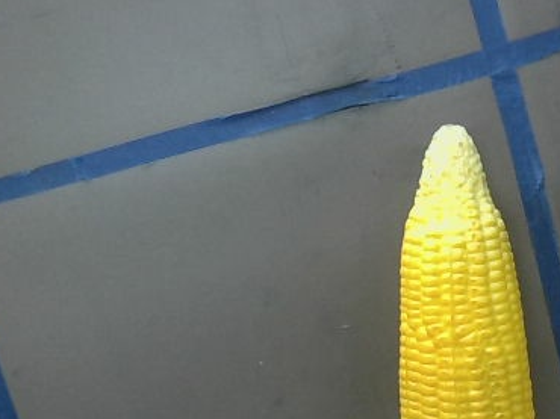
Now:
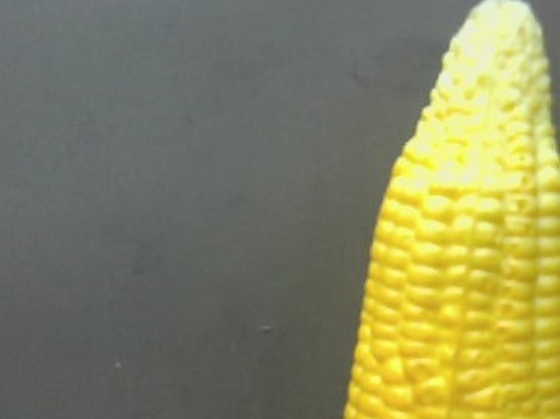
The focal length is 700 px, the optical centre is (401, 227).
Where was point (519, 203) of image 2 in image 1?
[473, 235]
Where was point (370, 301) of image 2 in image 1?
[403, 299]
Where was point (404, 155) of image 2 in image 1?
[410, 217]
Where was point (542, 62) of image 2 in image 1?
[475, 157]
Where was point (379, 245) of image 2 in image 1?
[404, 268]
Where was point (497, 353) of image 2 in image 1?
[473, 314]
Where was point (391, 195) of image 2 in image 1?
[406, 241]
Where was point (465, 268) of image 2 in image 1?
[449, 273]
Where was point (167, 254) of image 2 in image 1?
[281, 292]
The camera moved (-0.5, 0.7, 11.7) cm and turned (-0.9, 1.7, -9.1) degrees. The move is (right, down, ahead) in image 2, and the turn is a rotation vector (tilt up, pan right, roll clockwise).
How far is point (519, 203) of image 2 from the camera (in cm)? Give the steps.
Match in image 1: (473, 235)
Lens distortion: small
With the camera's turn undone = (473, 235) rotated by (0.9, -1.7, 9.1) degrees = (451, 234)
Shift in x = 451 − 519 = -68 px
Pixels from centre = 451 − 401 = 50 px
Depth = (focal length × move right − pixels from centre × move ahead) / shift = (700 × (-0.5) − 50 × 11.7) / (-68) = (-350 − 585) / (-68) = -935 / (-68) = 13.8 cm
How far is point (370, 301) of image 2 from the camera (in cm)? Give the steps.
Match in image 1: (403, 299)
Lens distortion: small
With the camera's turn undone = (403, 299) rotated by (0.9, -1.7, 9.1) degrees = (372, 286)
Shift in y = 286 − 301 = -15 px
Pixels from centre = 286 − 227 = 59 px
Depth = (focal length × move down − pixels from centre × move ahead) / shift = (700 × 0.7 − 59 × 11.7) / (-15) = (490 − 690.3) / (-15) = -200.3 / (-15) = 13.4 cm
